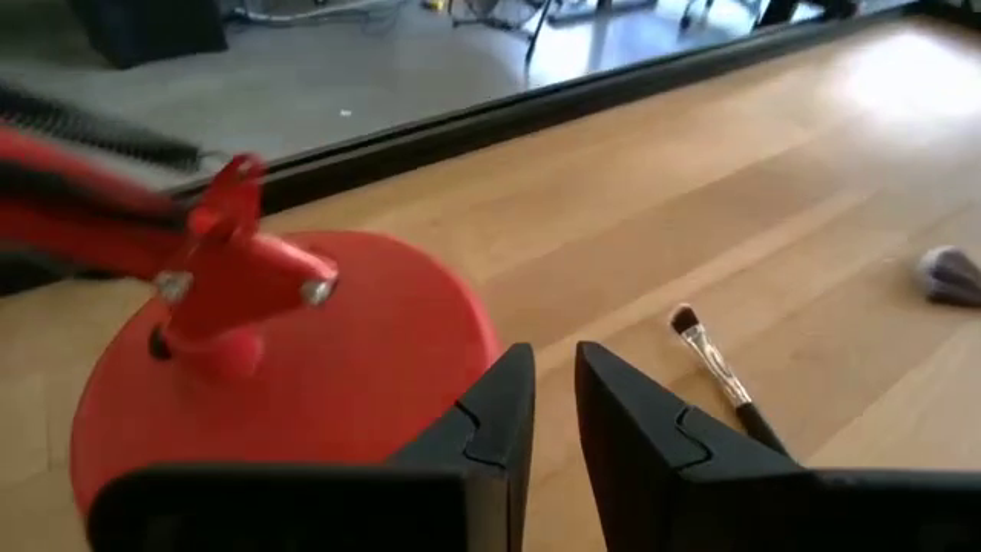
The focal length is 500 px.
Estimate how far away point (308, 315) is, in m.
0.191
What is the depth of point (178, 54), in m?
2.055
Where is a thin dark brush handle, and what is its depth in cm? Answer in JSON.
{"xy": [747, 413], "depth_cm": 20.5}
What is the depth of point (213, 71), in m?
2.000
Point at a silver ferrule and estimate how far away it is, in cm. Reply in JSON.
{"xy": [696, 338], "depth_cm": 23.1}
